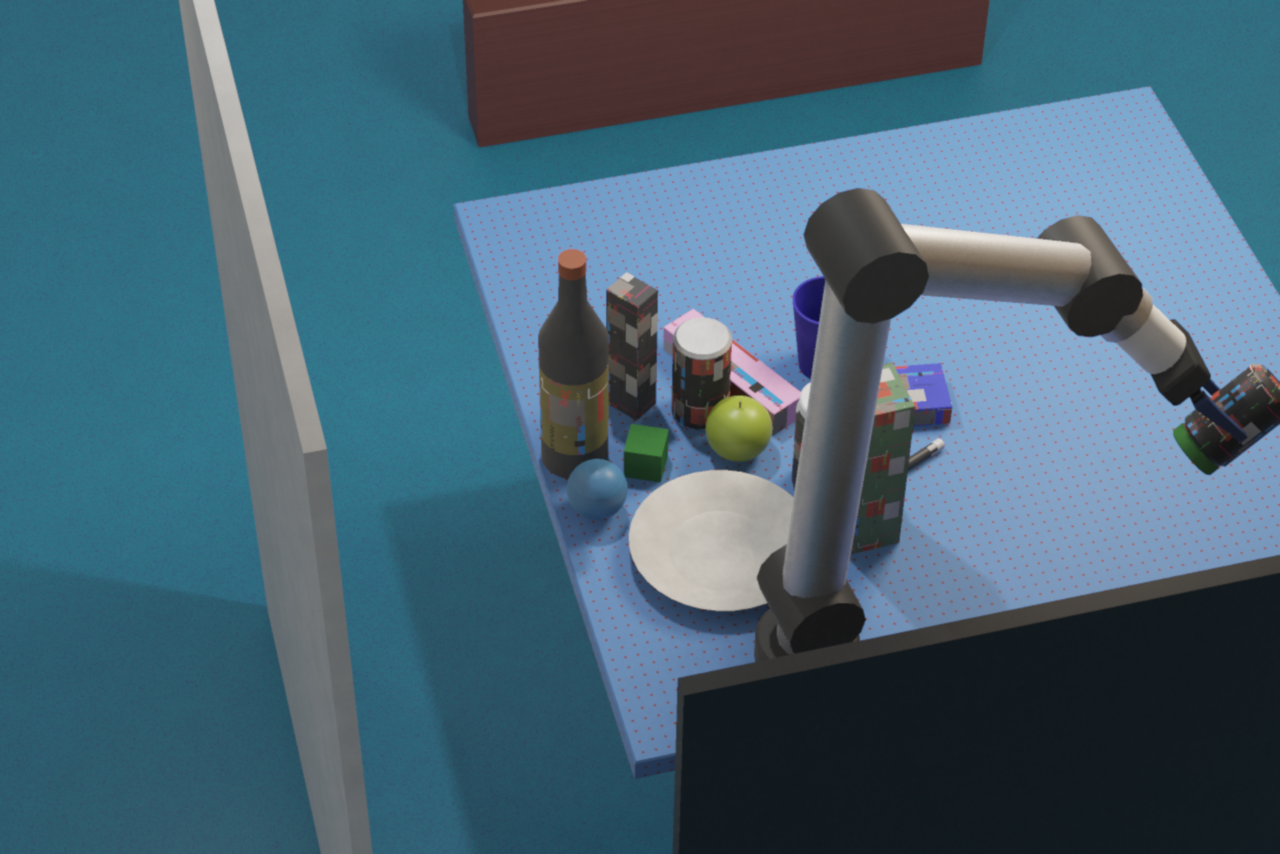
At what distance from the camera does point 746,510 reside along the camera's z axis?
9.699 feet

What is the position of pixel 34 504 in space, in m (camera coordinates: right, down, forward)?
(-0.885, 0.113, 3.918)

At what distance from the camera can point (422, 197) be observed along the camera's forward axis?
438.7 centimetres

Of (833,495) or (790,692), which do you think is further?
(833,495)

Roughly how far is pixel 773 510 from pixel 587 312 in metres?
0.311

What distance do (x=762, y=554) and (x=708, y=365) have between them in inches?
8.69

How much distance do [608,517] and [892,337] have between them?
44.7cm

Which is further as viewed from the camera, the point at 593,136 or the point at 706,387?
the point at 593,136

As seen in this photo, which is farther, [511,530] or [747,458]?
[511,530]

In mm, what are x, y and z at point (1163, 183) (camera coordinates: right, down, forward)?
(653, -304, 3346)

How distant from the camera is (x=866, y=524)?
2.892 m

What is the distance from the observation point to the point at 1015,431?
305.1 cm

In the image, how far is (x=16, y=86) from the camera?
457.4 cm

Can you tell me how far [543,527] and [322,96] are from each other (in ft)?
3.453

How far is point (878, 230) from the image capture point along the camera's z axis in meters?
2.381

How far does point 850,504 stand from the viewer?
2.617 metres

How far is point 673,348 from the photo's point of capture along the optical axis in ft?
9.793
